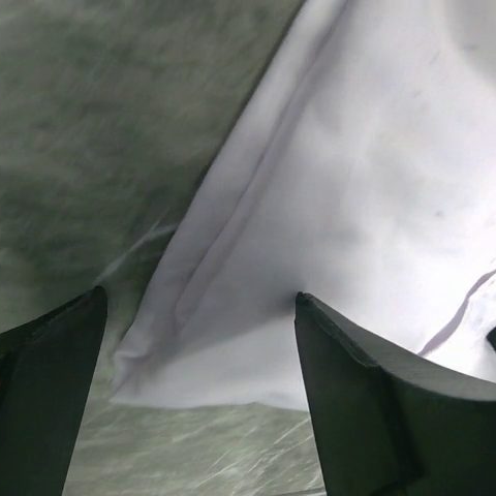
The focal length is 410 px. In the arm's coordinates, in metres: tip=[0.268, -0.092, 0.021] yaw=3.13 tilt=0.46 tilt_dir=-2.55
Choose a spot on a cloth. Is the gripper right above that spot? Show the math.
Cloth: at (375, 183)
Spot straight below the gripper: (192, 287)
Gap right in the image ≈ 0.071 m
Gap up in the image ≈ 0.035 m
Image right, in the arm's axes = (cos(yaw), sin(yaw)) = (cos(3.13), sin(3.13)) = (-1.000, 0.012)
Image up, in the arm's axes = (-sin(yaw), cos(yaw)) = (-0.012, -1.000)
Move = gap right × image right + gap up × image up = 0.071 × (-1.000, 0.012) + 0.035 × (-0.012, -1.000) = (-0.071, -0.034) m
Target = tip + move = (0.268, -0.092) + (-0.071, -0.034) = (0.197, -0.126) m
Length of the move = √((-0.071)² + (-0.034)²) = 0.079 m
Lined up (within 0.02 m)? 0.079 ≥ 0.02, so no
